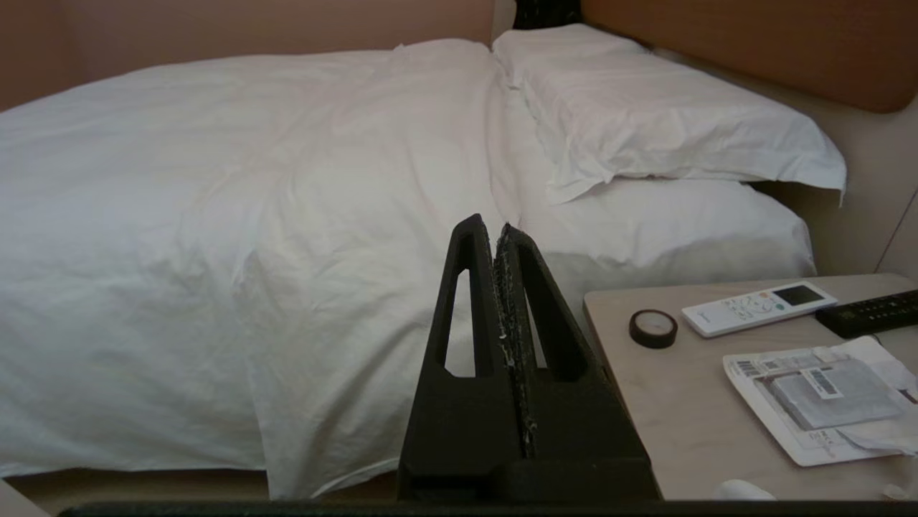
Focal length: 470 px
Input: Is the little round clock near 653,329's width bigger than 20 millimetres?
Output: yes
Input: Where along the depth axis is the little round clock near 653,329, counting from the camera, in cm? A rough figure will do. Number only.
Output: 57
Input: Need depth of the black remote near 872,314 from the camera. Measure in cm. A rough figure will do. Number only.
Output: 57
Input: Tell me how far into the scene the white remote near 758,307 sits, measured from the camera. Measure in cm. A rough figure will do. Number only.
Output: 60
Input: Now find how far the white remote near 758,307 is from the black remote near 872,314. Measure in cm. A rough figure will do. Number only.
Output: 13
